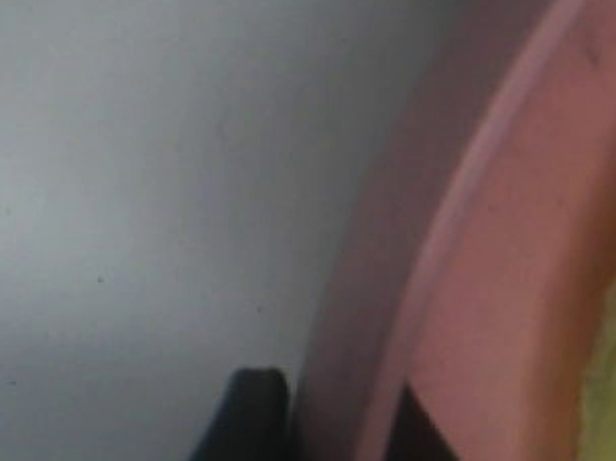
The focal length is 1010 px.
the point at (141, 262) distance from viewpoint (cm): 23
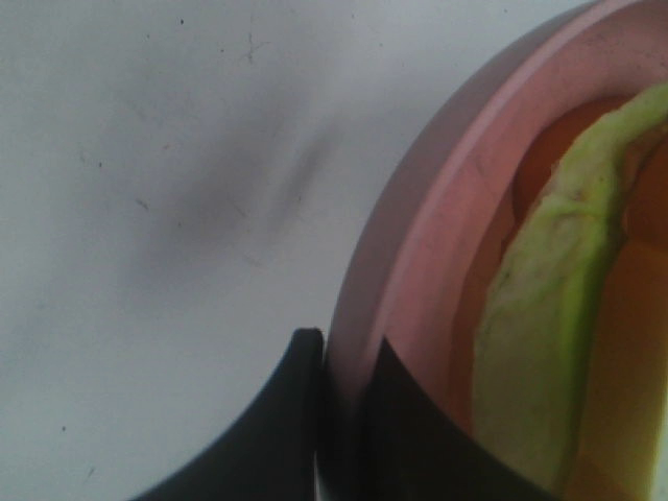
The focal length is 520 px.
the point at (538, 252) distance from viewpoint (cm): 14
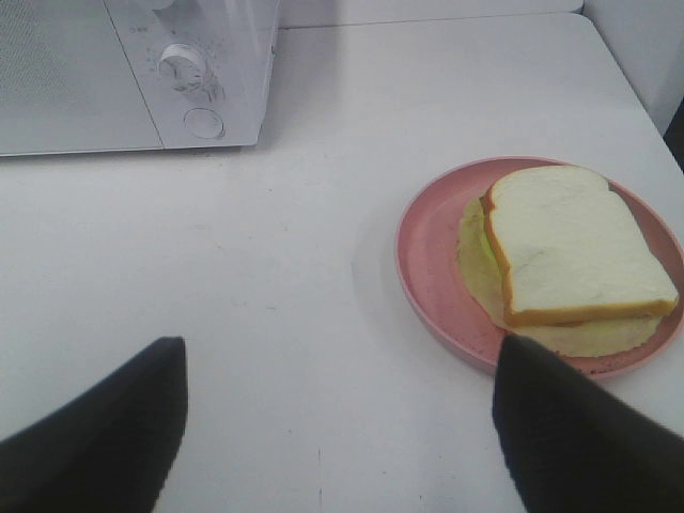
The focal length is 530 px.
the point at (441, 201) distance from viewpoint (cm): 46
